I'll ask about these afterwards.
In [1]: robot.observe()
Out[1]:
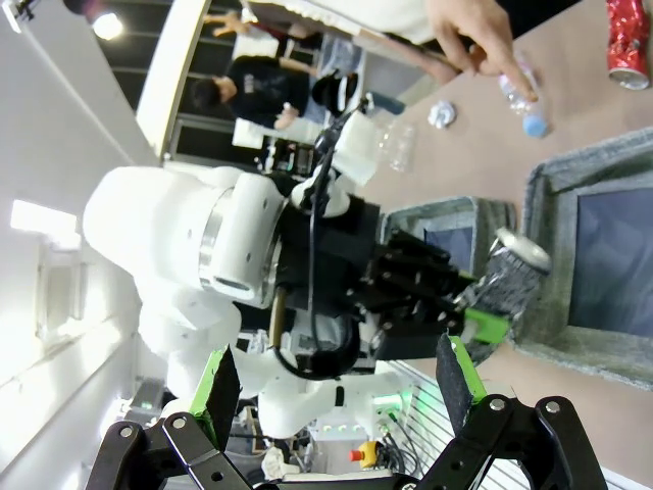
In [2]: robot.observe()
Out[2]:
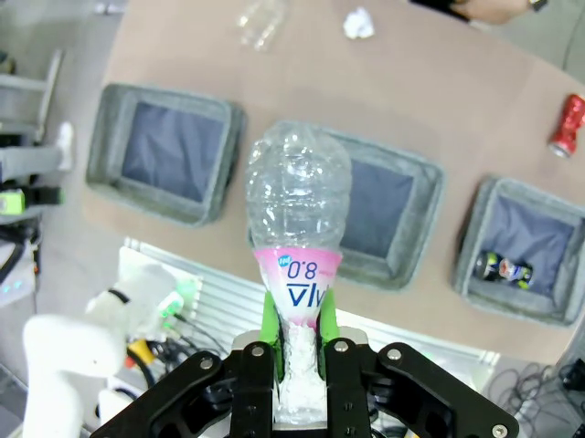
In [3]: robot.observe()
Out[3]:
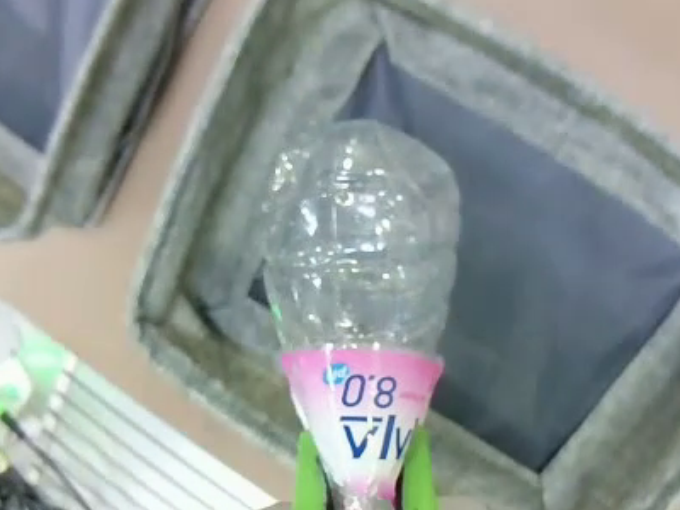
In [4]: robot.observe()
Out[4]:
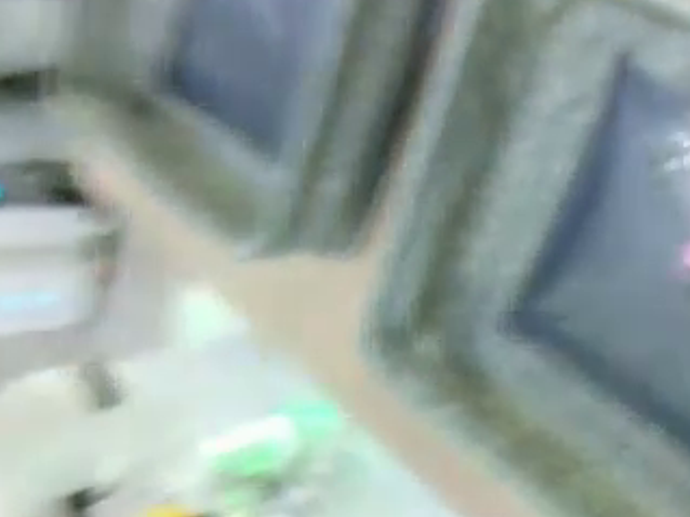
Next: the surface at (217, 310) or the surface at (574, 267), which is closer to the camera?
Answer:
The surface at (574, 267) is closer.
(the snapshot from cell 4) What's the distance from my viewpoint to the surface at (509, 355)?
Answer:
It's roughly 0.42 meters from the lens.
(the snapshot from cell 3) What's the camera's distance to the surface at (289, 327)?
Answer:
Close to 0.13 meters.
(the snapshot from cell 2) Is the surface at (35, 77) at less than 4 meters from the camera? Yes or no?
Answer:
Yes.
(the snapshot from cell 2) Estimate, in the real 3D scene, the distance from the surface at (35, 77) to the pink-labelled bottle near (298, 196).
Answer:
approx 2.52 meters
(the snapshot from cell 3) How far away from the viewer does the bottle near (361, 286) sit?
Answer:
Roughly 0.13 meters.
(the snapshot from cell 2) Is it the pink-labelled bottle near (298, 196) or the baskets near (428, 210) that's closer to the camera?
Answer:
Pretty sure it's the pink-labelled bottle.
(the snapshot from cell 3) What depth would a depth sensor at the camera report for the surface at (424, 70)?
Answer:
0.31 meters.
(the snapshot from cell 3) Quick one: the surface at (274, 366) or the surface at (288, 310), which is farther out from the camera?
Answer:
The surface at (274, 366), it's more distant.
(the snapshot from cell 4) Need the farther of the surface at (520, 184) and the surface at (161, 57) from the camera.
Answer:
Looks like the surface at (161, 57).
